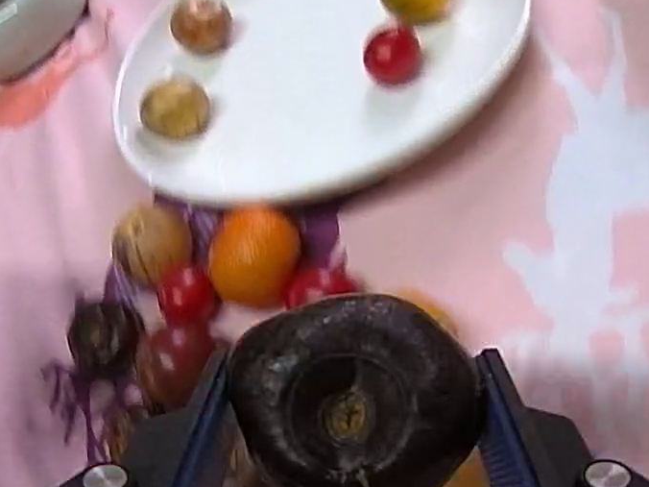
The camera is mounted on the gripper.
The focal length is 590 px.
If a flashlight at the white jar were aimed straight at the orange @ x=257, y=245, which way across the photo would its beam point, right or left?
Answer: Right
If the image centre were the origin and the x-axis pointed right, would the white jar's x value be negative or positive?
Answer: Negative
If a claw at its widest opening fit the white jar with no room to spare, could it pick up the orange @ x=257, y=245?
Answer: Yes
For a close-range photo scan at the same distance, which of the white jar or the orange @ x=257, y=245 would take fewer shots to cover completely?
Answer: The orange
